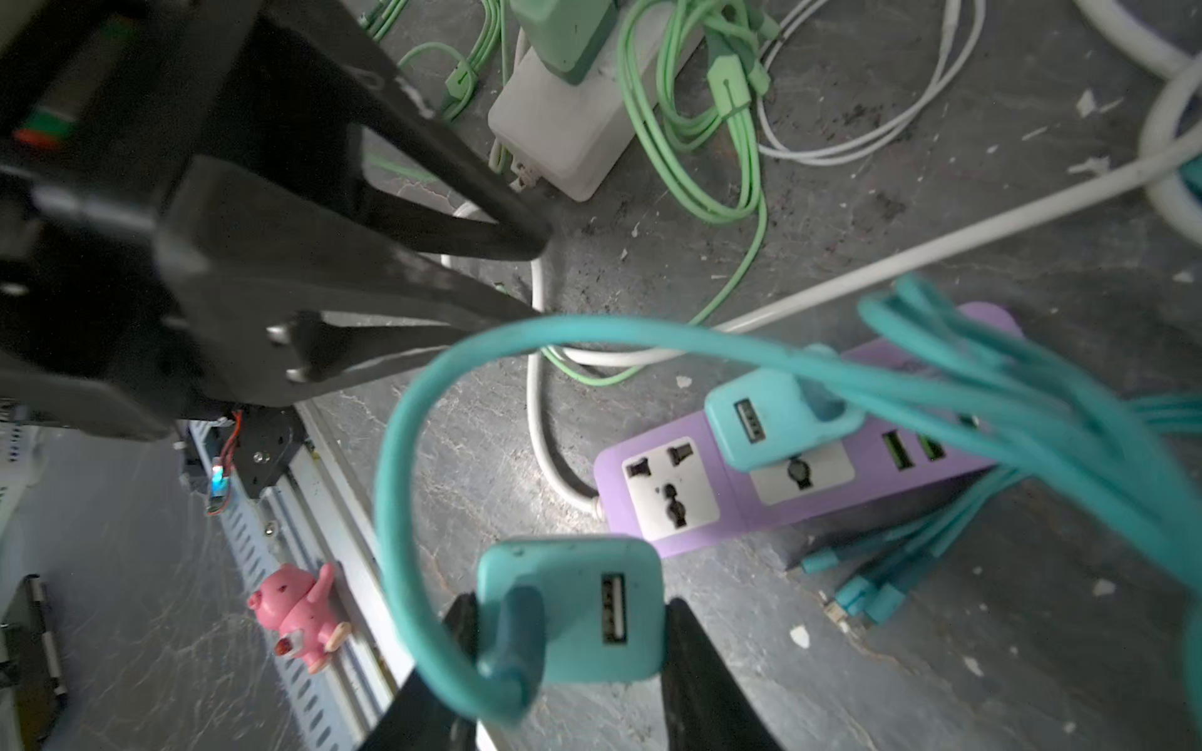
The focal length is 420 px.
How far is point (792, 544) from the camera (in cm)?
18.2
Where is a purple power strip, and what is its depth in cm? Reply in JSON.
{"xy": [732, 502], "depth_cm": 16.6}
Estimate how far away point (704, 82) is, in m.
0.23
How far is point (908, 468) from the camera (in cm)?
14.6
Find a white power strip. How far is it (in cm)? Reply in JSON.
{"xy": [565, 129], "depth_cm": 22.8}
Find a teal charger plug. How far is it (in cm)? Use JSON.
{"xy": [595, 580], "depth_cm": 8.9}
